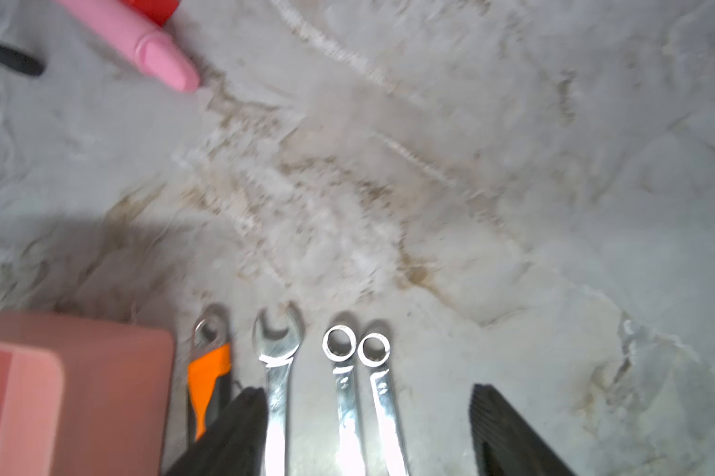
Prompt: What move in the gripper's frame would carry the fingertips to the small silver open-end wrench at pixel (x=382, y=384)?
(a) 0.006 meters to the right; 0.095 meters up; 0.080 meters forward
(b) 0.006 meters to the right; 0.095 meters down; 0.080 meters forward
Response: b

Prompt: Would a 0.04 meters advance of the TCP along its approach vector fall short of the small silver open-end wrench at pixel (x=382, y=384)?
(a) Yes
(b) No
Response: a

